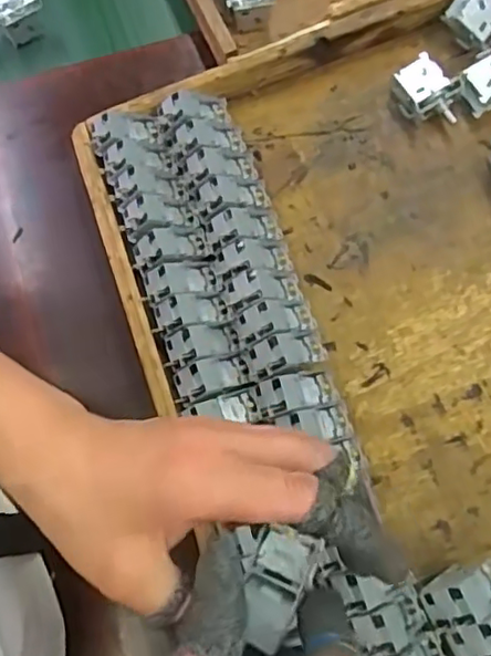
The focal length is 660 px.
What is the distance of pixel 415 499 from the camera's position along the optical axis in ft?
1.454

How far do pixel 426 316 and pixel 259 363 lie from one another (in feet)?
0.420

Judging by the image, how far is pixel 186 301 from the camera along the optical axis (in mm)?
439

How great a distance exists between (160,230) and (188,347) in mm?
85

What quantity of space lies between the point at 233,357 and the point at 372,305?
0.107 m

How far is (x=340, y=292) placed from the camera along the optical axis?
479 millimetres

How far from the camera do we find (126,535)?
0.263 m

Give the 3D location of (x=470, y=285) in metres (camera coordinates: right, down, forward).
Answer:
(0.158, -0.032, 0.465)

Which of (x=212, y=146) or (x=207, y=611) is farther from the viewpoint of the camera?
(x=212, y=146)

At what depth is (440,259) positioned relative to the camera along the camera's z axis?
1.549 feet

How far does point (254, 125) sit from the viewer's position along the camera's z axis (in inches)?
20.04

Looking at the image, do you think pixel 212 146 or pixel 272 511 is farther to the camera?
pixel 212 146

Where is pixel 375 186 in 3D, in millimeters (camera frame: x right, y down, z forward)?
(97, -108, 489)

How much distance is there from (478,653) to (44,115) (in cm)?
48.8

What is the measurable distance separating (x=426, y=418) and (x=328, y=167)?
19.9 cm

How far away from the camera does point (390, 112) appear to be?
0.498m

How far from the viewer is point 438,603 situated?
0.389 metres

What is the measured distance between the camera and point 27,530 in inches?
16.12

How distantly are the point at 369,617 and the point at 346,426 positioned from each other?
111 millimetres

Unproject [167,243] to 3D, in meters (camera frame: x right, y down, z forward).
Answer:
(-0.054, -0.060, 0.451)
